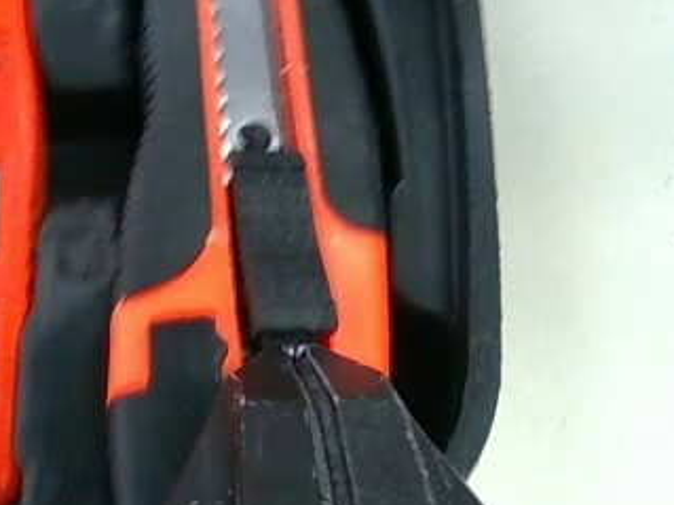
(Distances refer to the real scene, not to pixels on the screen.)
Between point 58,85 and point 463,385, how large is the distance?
0.08 meters

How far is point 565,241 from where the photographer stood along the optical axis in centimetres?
14.2

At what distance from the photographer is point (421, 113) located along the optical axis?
131 millimetres

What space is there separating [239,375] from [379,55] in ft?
0.21

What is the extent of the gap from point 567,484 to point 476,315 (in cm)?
3.1

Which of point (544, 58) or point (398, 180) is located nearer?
point (398, 180)

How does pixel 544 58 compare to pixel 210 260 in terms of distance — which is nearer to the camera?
pixel 210 260

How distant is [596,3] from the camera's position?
163mm

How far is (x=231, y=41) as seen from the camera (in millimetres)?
134

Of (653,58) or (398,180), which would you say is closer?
(398,180)

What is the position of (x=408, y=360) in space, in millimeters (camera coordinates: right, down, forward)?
(10, 16, 120)

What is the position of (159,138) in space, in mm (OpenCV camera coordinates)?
(-26, -17, 123)

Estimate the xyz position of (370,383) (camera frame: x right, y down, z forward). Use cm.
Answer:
(0.3, 1.4, 8.7)

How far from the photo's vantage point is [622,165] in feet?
0.49

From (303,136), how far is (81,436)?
0.177ft

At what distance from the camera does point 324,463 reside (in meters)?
0.07

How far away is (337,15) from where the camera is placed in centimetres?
13.8

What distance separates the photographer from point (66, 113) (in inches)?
5.36

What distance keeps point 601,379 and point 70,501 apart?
0.08m

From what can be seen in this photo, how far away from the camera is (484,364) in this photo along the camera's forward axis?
114 mm

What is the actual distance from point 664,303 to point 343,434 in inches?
3.30
